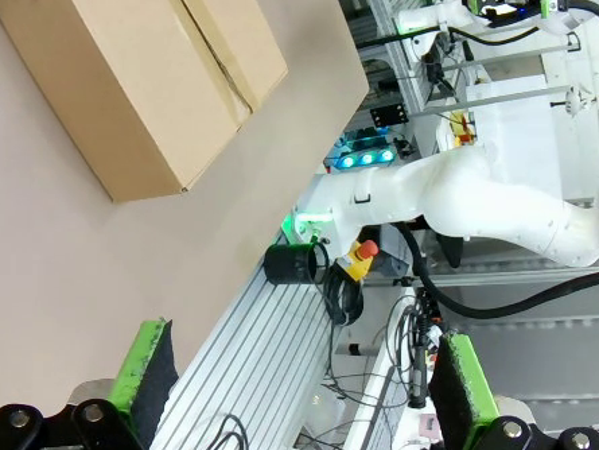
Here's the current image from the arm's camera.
Estimate the true distance between the point at (357, 248) and the box located at (116, 34). Measure in millimeters. Answer: 849 millimeters
The point at (195, 174) is how far from the camera (millimeters)? Answer: 432 millimeters
The box located at (116, 34) closer than 600 millimeters to the lens? (Y/N) Answer: Y
